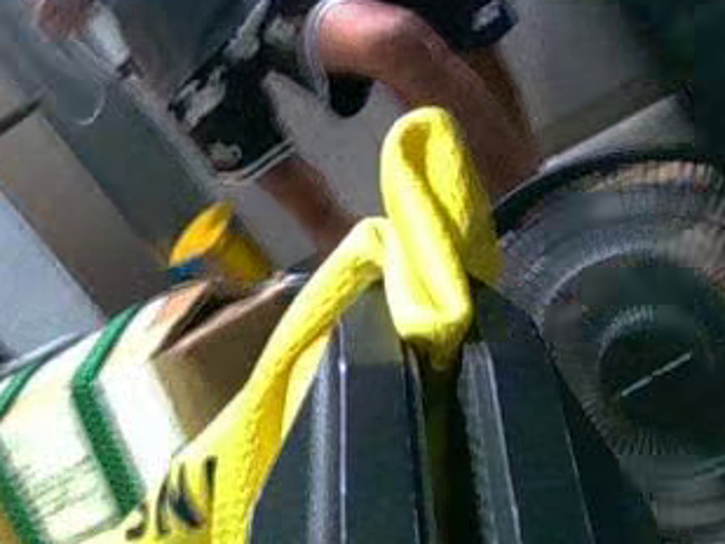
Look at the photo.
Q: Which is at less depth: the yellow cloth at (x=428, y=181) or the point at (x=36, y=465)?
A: Looking at the yellow cloth at (x=428, y=181) and the point at (x=36, y=465), the camera sits closer to the yellow cloth at (x=428, y=181).
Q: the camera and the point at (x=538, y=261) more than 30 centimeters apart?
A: Yes.
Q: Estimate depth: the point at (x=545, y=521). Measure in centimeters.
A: Looking through the camera, the point at (x=545, y=521) is about 7.3 centimeters away.
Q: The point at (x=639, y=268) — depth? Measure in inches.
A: The depth of the point at (x=639, y=268) is 26.6 inches.
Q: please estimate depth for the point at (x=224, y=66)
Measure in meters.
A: The z-distance from the camera to the point at (x=224, y=66) is 1.365 meters.
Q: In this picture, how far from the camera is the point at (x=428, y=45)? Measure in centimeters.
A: Relative to the camera, the point at (x=428, y=45) sits at a depth of 118.5 centimeters.
